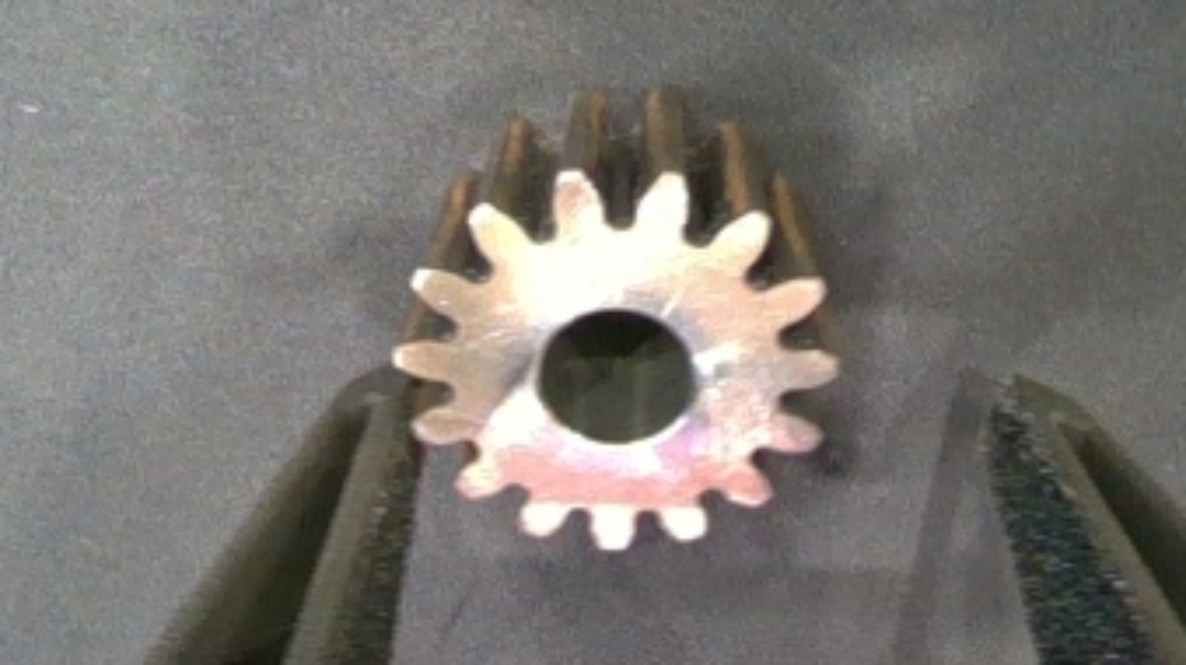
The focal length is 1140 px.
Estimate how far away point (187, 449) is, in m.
0.144
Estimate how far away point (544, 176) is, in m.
0.118
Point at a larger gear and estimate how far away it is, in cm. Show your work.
Pixel: (599, 281)
Opposite edges: (397, 358), (834, 358)
Span in pixels = 834 − 397 = 437 px
Real span ≈ 4.0 cm
Distance from the camera = focal length × real span / span in pixels = 1140 × 4.0 / 437 = 10.4 cm
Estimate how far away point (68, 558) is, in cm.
15.5
